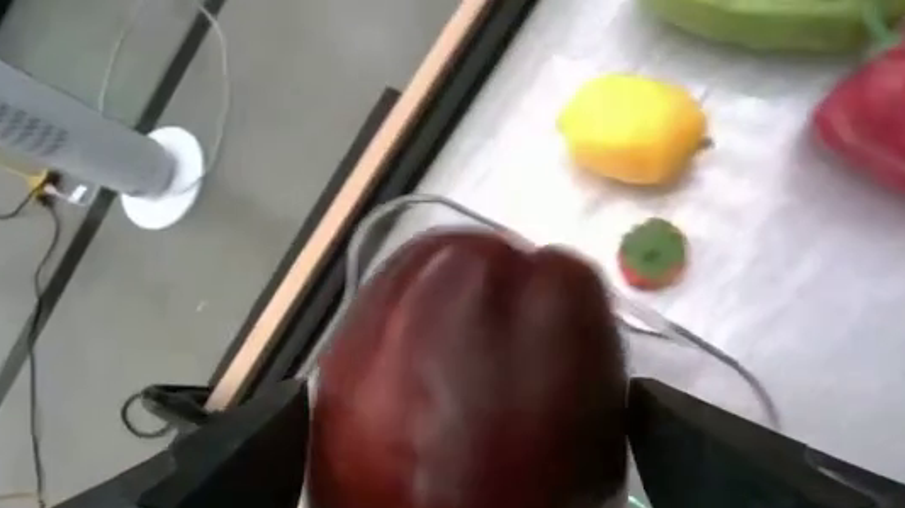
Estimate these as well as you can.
Which way is the red pepper @ (885, 118) from the gripper, left or right?
a. right b. left
a.
Is the red fruit @ (467, 469) positioned less than 60 mm from the arm's fingertips?
a. Yes b. No
a.
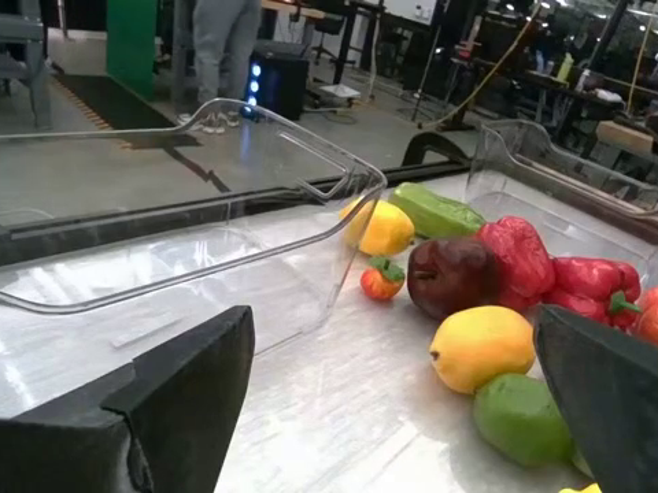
Which way is the green fruit @ (518, 419) from the gripper, left or right?
a. right b. left
a.
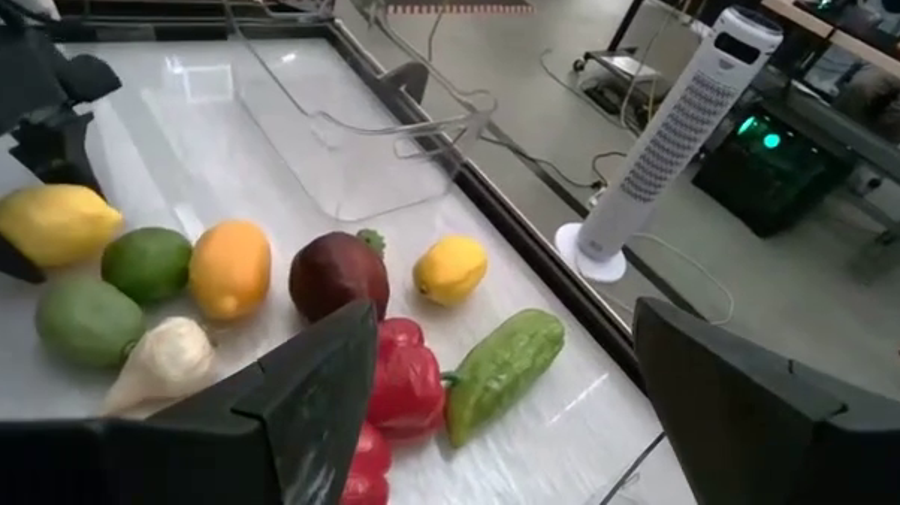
Which way is the lemon @ (54, 218) from the gripper, left or right?
a. right b. left
b.
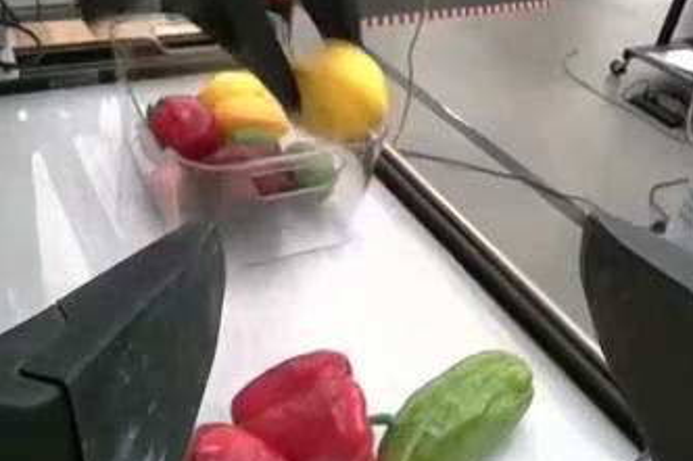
Which way is the lemon @ (343, 84) from the gripper, left or right?
a. right b. left
b.
